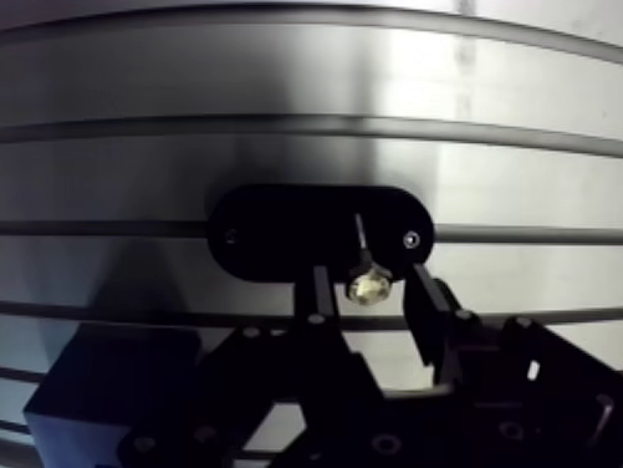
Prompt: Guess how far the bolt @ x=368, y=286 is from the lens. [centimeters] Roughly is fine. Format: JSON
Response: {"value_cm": 18}

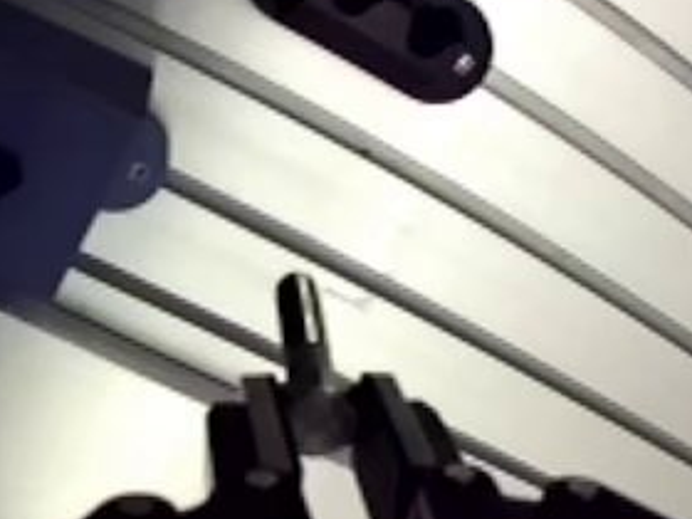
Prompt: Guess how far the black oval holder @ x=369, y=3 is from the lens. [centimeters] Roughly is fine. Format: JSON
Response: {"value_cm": 34}

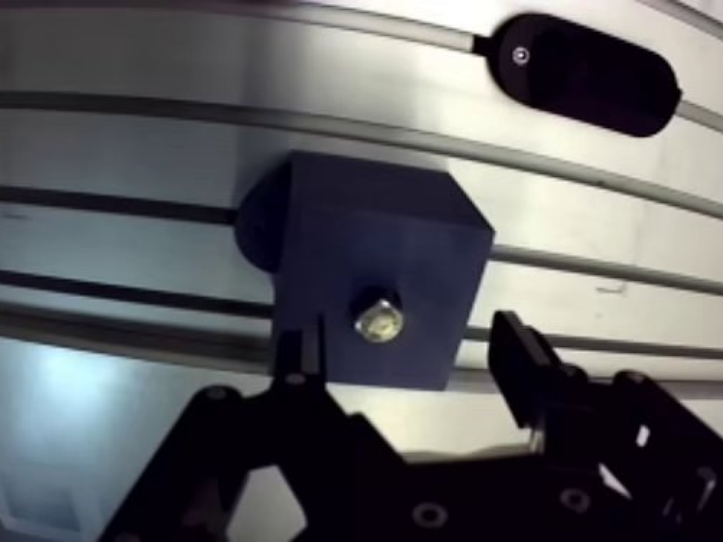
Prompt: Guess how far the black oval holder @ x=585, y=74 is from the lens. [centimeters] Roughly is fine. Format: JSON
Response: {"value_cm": 23}

